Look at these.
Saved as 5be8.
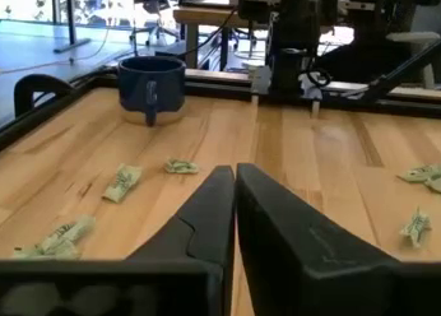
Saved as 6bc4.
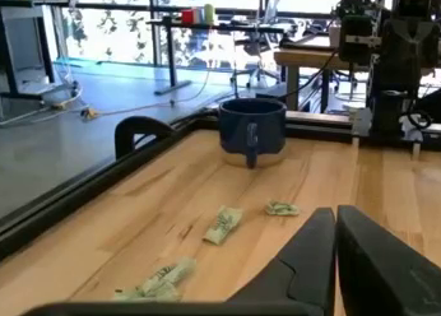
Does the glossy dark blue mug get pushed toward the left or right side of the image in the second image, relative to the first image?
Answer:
right
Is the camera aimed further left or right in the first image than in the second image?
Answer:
right
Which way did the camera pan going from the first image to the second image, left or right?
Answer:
left
